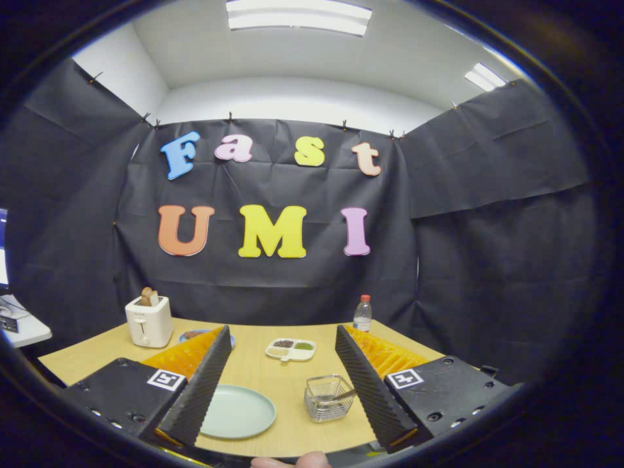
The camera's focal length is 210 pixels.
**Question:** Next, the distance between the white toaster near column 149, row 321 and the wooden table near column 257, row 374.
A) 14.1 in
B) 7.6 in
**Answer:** A) 14.1 in

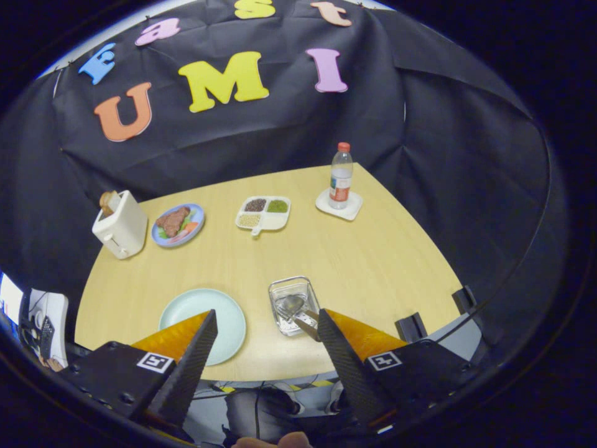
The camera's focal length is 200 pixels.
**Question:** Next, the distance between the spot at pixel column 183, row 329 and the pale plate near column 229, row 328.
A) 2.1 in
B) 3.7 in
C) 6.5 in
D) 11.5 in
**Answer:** D) 11.5 in

